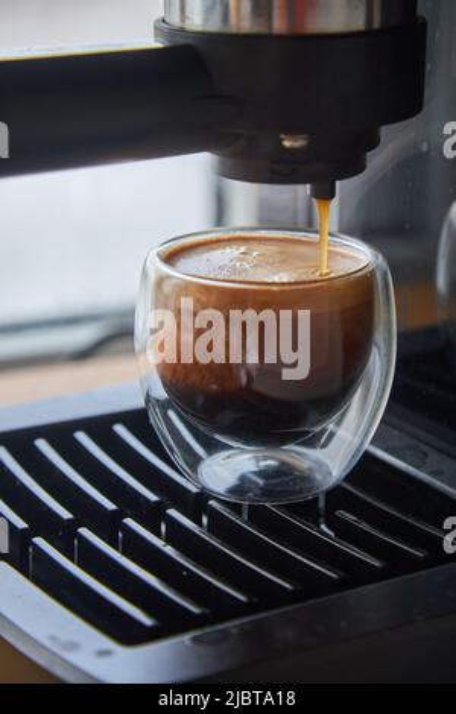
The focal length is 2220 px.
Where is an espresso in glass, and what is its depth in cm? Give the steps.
Position in the image: (257, 331)
Opposite edges: (157, 360), (373, 324)
Apparent span = sqrt((373 - 157)**2 + (360 - 324)**2) = 219 px
Real span ~ 6.2 cm
Depth = focal length * real span / apparent span = 2220 * 6.2 / 219 = 62.8 cm
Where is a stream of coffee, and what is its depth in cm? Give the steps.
Position in the image: (324, 233)
Opposite edges: (324, 199), (324, 275)
Apparent span = 275 - 199 = 76 px
Real span ~ 2.1 cm
Depth = focal length * real span / apparent span = 2220 * 2.1 / 76 = 61.3 cm
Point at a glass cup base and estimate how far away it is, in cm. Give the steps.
Position in the image: (265, 476)
Opposite edges: (198, 474), (333, 477)
Apparent span = sqrt((333 - 198)**2 + (477 - 474)**2) = 135 px
Real span ~ 4.1 cm
Depth = focal length * real span / apparent span = 2220 * 4.1 / 135 = 67.4 cm
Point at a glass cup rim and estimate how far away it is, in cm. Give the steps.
Position in the image: (265, 233)
Opposite edges: (149, 257), (380, 257)
Apparent span = 380 - 149 = 231 px
Real span ~ 6.8 cm
Depth = focal length * real span / apparent span = 2220 * 6.8 / 231 = 65.4 cm
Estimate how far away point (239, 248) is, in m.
0.661
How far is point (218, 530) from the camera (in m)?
0.640
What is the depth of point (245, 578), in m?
0.609
